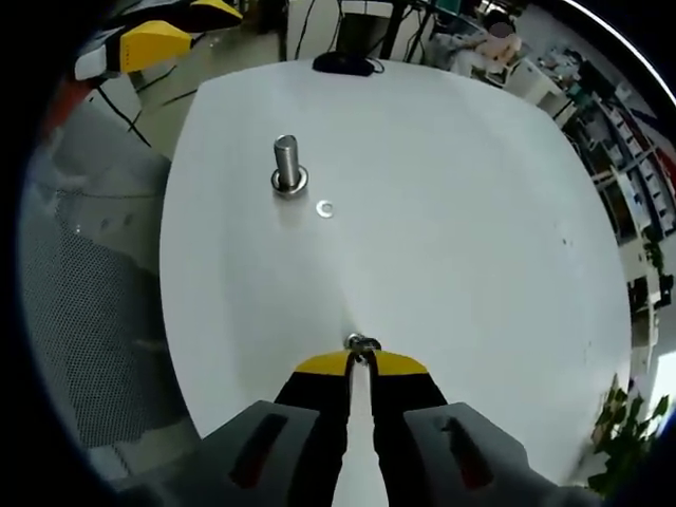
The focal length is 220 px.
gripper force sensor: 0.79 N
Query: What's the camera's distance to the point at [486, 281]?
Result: Roughly 21.6 cm
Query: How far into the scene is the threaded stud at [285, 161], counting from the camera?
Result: Roughly 16.3 cm
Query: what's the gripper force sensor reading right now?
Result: the gripper force sensor reads 0.79 N.
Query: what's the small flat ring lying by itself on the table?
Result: it looks like a washer.
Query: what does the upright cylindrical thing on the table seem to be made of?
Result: shiny metal
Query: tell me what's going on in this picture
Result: a gripper with yellow-tipped fingers is holding a small metal part over a white table with an upright bolt and a washer on it, in a cluttered room.
